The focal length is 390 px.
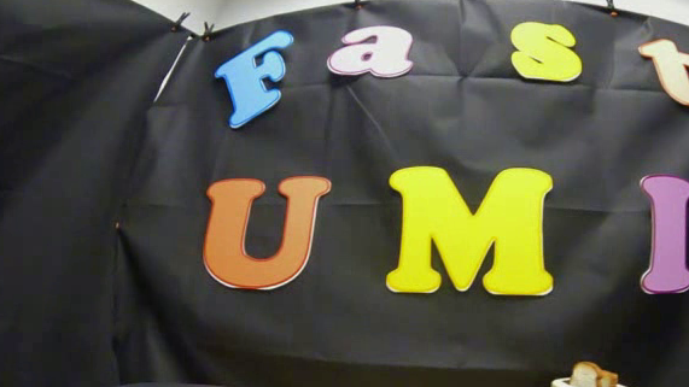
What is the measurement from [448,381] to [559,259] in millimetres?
338

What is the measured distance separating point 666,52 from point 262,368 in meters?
1.240

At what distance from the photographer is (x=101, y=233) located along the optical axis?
836 millimetres

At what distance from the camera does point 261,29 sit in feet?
3.527

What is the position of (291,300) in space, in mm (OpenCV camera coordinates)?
(-111, 239, 736)

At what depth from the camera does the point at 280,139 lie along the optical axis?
2.966 ft

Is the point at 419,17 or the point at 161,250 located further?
the point at 419,17

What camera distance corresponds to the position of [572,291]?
582mm

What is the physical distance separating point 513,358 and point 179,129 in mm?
1036

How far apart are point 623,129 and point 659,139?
0.269 ft

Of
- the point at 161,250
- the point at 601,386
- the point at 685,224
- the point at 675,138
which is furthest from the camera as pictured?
the point at 161,250

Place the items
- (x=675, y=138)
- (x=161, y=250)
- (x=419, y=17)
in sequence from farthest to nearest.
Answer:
1. (x=419, y=17)
2. (x=161, y=250)
3. (x=675, y=138)

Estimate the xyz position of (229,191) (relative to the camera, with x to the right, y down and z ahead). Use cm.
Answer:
(-26.7, -1.7, 87.2)

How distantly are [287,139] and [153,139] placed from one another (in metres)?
0.411

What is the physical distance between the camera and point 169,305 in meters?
0.789

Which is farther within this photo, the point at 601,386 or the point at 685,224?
the point at 685,224

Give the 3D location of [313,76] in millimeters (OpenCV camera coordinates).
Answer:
(-88, -346, 947)

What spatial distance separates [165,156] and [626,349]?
3.879 feet

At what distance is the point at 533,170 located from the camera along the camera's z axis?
2.244 ft

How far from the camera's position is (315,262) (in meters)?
0.755

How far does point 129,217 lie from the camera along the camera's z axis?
2.899ft

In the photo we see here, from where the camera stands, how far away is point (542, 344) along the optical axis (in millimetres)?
574
